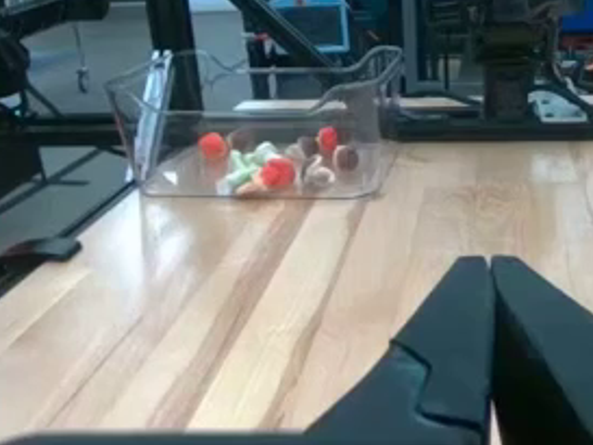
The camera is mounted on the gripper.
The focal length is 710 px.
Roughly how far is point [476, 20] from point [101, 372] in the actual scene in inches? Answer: Measured in 3D, the distance from point [476, 20] to point [101, 372] is 18.6 inches.
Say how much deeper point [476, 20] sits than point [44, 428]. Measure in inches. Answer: Point [476, 20] is farther from the camera than point [44, 428] by 10.9 inches.
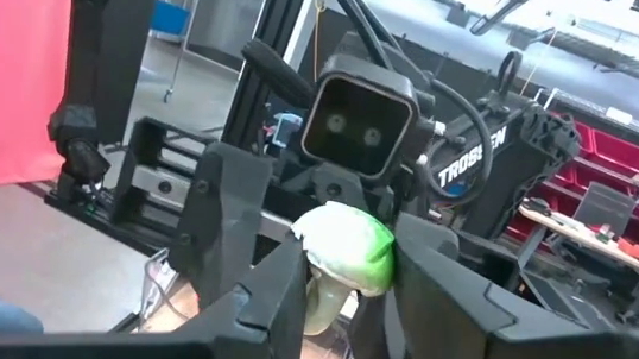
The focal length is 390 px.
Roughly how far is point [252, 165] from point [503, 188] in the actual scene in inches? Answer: Measured in 3D, the distance from point [252, 165] to point [503, 188] is 14.5 inches.
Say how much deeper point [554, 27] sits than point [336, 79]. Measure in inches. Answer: Point [554, 27] is farther from the camera than point [336, 79] by 153.7 inches.
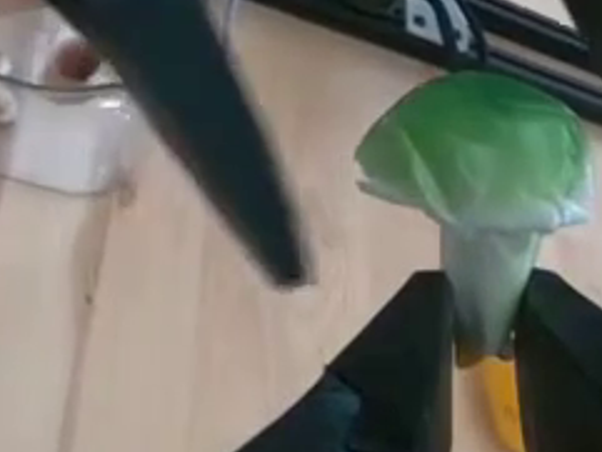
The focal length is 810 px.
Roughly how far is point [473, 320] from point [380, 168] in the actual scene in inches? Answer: Measured in 3D, the distance from point [473, 320] to point [380, 168] is 0.9 inches.
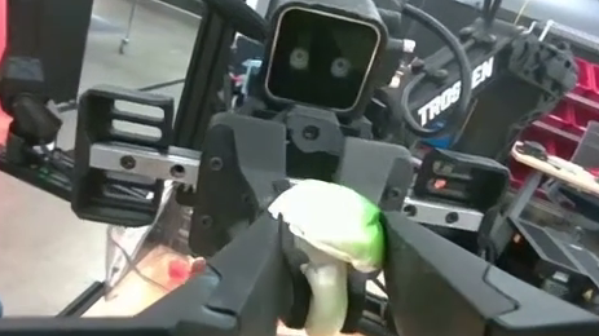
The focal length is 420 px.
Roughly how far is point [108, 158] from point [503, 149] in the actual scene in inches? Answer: Measured in 3D, the distance from point [108, 158] to point [503, 149] is 16.2 inches.
